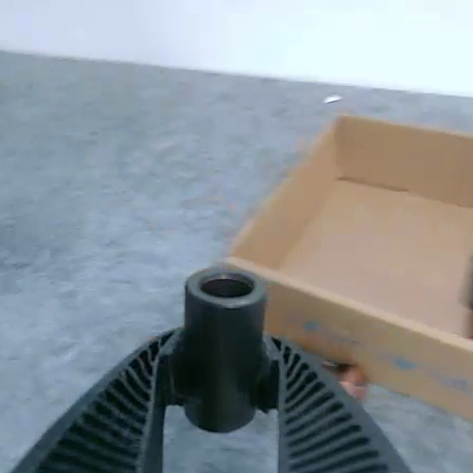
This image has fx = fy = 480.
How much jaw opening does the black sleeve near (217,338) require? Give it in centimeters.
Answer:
2.1 cm.
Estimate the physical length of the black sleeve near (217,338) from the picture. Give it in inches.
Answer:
1.6 in.
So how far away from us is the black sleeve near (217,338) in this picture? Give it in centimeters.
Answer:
10.6 cm.
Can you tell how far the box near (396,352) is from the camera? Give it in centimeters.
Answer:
20.9 cm.
